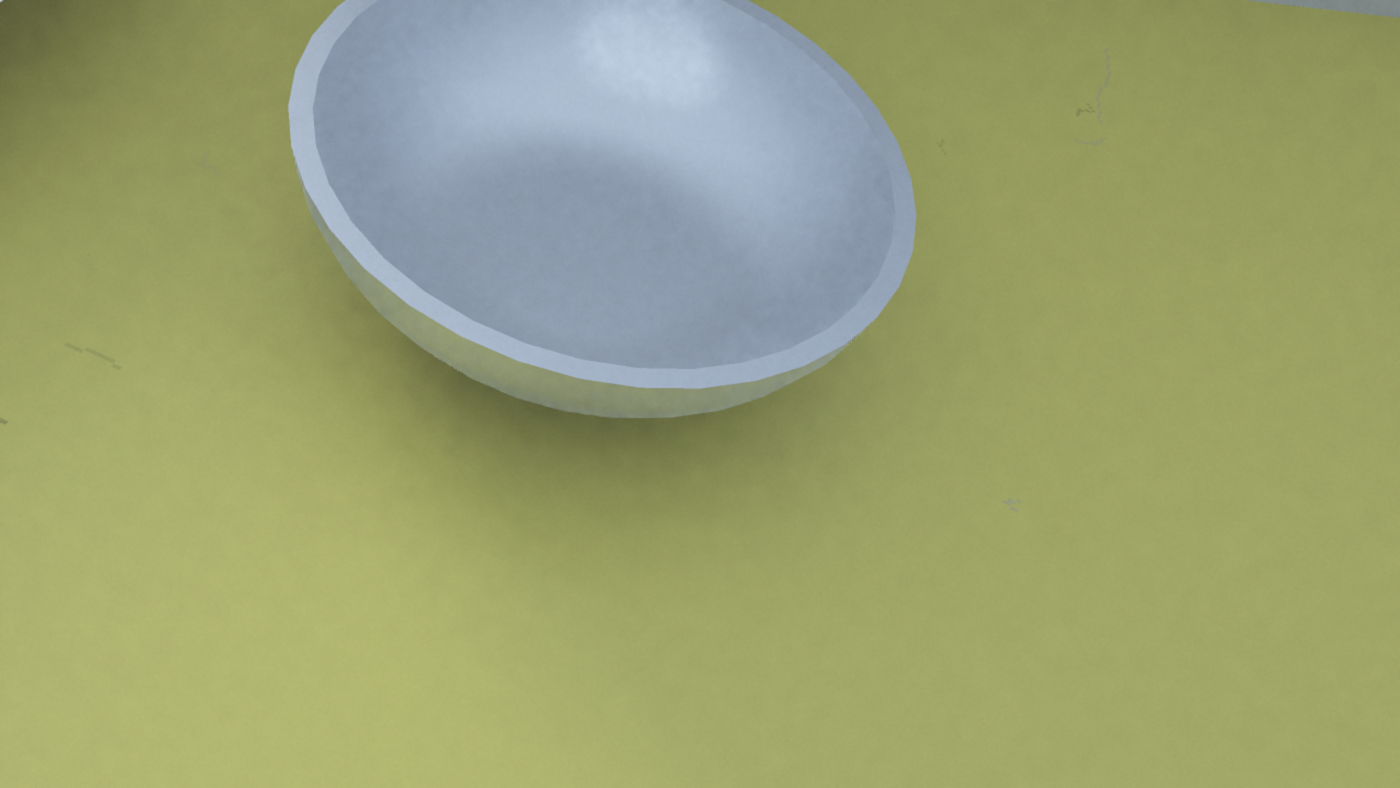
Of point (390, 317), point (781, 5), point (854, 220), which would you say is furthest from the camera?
point (781, 5)

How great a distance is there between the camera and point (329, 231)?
8.46 inches

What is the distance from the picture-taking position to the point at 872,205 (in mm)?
249

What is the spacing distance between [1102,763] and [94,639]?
0.120 metres

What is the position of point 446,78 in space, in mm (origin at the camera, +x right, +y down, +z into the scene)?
(-36, -45, 258)

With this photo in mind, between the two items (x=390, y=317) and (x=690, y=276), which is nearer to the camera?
(x=390, y=317)

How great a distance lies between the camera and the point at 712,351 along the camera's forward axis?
245mm

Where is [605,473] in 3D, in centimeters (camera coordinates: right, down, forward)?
(-1.2, 1.0, 23.3)

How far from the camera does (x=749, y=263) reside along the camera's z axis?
257mm

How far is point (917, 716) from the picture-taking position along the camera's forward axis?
0.221m

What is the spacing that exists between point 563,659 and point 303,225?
0.246 feet

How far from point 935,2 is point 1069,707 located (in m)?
0.143

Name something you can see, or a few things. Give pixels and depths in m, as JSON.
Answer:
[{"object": "bowl", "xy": [602, 194], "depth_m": 0.261}]

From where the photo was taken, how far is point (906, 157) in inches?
11.42

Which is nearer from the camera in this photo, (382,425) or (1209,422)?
(382,425)

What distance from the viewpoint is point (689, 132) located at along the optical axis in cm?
26.8

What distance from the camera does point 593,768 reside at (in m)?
0.205

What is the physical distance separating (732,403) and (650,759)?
4.4 cm
